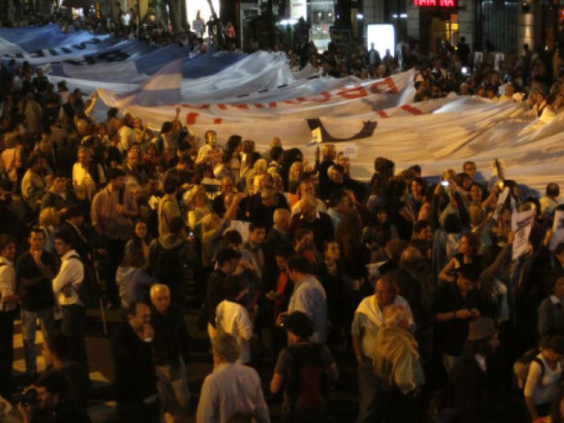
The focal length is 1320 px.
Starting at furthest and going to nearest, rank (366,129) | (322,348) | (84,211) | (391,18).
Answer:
(391,18) > (366,129) > (84,211) > (322,348)

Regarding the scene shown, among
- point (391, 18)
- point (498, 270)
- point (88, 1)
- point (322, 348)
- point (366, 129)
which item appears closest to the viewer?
point (322, 348)

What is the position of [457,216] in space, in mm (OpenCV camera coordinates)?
(1676, 51, 12525)

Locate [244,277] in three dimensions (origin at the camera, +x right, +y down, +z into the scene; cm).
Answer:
(-31, 54, 1074)

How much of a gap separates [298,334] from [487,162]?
8.93 meters

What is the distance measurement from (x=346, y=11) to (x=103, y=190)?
3418 centimetres

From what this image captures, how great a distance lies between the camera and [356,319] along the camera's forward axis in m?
9.70

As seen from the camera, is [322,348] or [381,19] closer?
[322,348]

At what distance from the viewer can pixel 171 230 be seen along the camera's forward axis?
12195 millimetres

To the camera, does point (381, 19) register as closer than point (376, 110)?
No

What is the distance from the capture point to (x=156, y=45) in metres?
34.0

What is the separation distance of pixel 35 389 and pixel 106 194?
6522mm

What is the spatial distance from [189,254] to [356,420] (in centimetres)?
254

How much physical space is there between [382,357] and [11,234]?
5.44 metres

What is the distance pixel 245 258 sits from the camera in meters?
11.2

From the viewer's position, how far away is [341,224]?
39.0 feet

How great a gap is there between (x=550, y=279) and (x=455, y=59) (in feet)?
71.9

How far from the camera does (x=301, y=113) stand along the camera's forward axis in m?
22.8

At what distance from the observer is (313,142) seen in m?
19.1

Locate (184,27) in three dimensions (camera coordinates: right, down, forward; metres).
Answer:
(-3.97, -7.45, 53.40)

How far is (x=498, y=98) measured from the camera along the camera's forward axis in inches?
856

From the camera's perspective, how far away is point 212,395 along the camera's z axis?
806 cm

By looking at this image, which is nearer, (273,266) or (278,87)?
(273,266)
